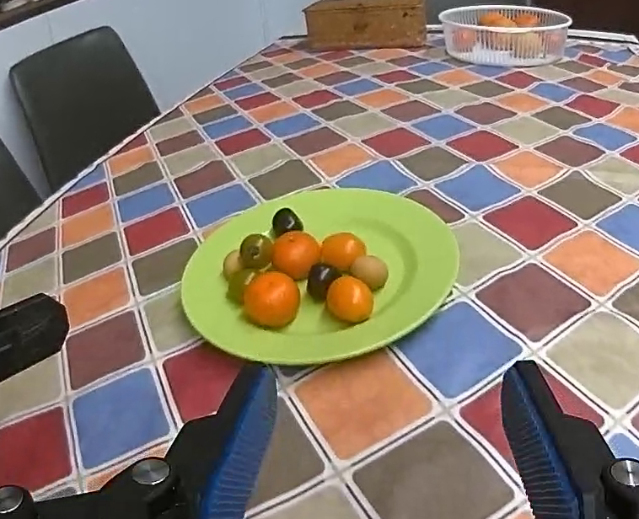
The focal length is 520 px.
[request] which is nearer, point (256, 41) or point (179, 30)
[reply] Point (179, 30)
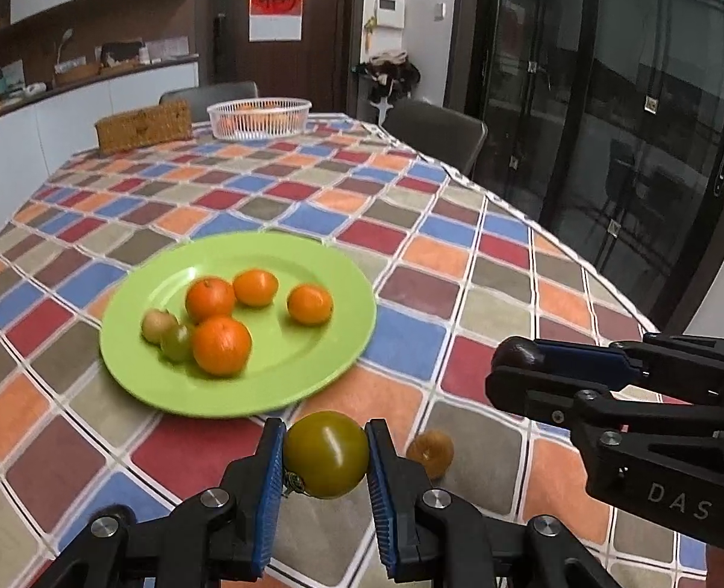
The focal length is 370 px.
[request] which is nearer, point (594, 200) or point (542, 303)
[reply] Point (542, 303)
